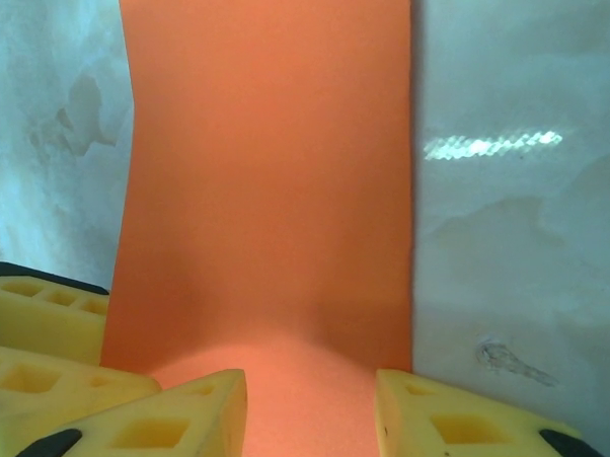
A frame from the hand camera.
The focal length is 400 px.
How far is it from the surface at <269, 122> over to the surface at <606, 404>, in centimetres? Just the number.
8.6
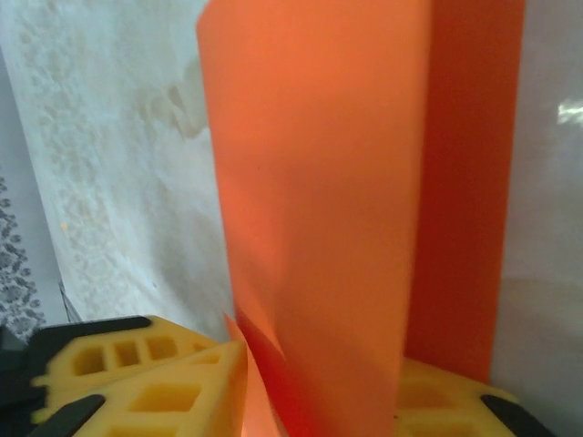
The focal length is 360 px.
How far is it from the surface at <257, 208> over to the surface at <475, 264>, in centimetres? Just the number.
6.2
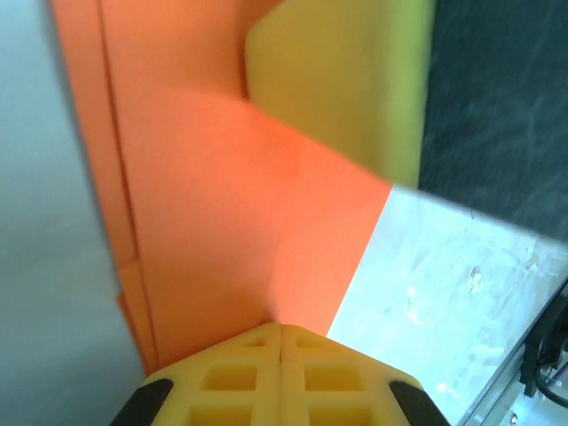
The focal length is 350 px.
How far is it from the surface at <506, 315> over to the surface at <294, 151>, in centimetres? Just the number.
23.0
